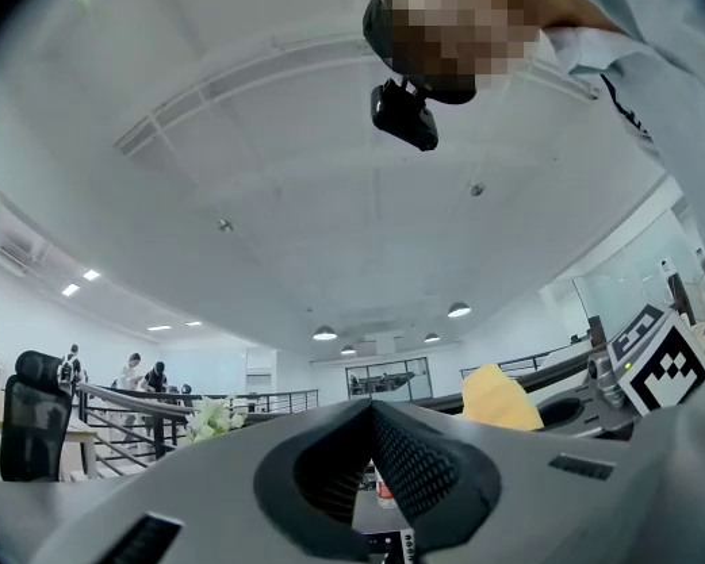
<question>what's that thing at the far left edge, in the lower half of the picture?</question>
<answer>it's a black office chair with a mesh back and a headrest.</answer>
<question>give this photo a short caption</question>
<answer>gripper's view of a bright white office</answer>
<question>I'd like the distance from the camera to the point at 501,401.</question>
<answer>0.14 m.</answer>
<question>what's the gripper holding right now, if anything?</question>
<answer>nothing, as far as i can see</answer>
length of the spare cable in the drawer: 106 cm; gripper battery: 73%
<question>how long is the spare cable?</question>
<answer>106 cm</answer>
